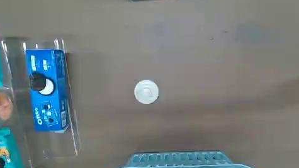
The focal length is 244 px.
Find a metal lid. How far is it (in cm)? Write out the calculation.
Position in the image: (146, 92)
Opposite edges: (146, 79), (146, 104)
Span in pixels = 104 - 79 = 25 px
Real span ≈ 6.1 cm
Distance = focal length × real span / span in pixels = 244 × 6.1 / 25 = 59.5 cm
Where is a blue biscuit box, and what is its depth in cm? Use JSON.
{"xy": [46, 99], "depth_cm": 52.0}
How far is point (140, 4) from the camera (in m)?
0.57
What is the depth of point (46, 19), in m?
0.57
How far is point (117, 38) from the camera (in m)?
0.58
